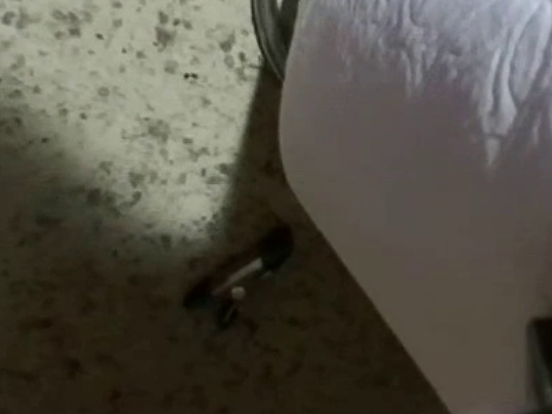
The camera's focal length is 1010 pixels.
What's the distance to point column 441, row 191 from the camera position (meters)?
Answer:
Looks like 0.187 meters.
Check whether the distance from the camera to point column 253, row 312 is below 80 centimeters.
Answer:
yes
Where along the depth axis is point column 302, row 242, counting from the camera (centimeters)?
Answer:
Somewhere near 46.3 centimeters.
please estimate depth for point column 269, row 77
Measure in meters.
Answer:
The camera is 0.431 meters from point column 269, row 77.
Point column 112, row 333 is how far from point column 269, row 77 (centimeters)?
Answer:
It's about 13.5 centimeters.
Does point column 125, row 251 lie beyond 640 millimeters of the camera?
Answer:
no
